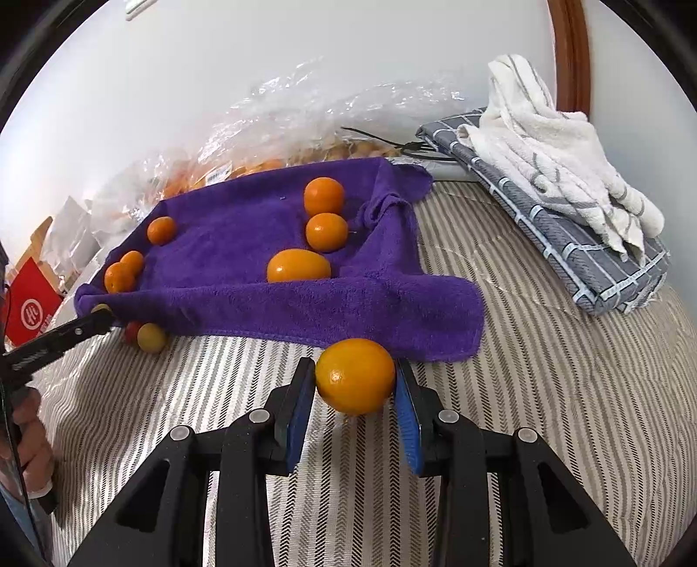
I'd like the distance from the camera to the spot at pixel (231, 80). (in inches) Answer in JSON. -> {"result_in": 12.4}
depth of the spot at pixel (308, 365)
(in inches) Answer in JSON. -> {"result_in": 4.2}
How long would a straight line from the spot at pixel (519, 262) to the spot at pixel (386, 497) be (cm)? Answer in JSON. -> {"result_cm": 18.8}
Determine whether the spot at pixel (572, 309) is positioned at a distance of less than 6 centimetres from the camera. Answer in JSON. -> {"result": false}
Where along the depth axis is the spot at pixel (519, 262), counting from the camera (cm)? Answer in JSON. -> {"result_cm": 18.4}
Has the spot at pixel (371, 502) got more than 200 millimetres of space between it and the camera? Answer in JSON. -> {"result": false}
